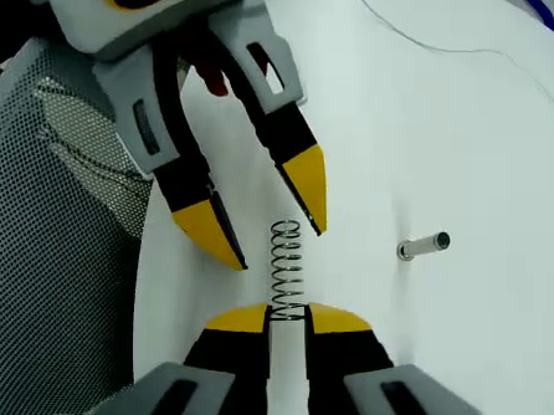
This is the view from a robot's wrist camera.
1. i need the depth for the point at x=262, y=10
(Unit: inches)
3.7 in
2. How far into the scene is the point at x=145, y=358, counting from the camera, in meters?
0.181 m
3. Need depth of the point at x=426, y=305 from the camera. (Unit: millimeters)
183 mm
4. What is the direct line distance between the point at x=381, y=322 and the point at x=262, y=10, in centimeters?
22.0 cm
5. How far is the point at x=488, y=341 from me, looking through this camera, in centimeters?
16.6 cm
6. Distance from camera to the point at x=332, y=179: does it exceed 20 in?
No
